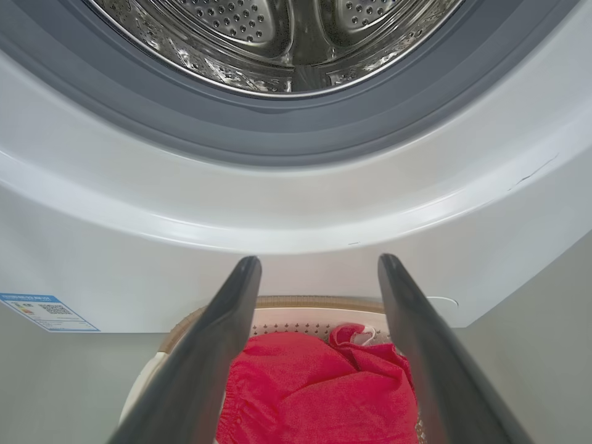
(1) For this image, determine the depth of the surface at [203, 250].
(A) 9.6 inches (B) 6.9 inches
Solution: A
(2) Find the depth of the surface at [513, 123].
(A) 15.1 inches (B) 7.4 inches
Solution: B
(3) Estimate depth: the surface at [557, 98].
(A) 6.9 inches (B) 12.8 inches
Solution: A
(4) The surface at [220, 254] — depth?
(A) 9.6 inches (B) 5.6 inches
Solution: A
